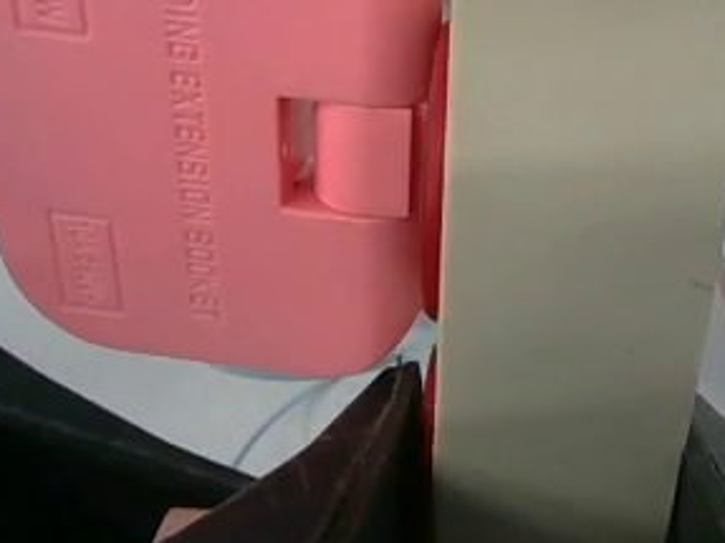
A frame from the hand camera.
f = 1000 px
Which one is more in the foreground, the spot at (663, 167) or the spot at (165, 468)? Answer: spot at (663, 167)
In this image, which is closer: the spot at (567, 443) or the spot at (112, 218)? Answer: spot at (567, 443)
How much farther away does the spot at (36, 488) sit than the spot at (61, 1) in millimeters? Number only. Answer: 62
Report the depth value at the spot at (711, 223). Report lengths in millimeters. Number only. Answer: 95
What is the true 3D distance from the spot at (567, 443) to the spot at (112, 218) in millimeters? Number only. Answer: 63
Now find how far the spot at (165, 468) is from the spot at (663, 167). Report lengths in millimeters. Number only. Answer: 116
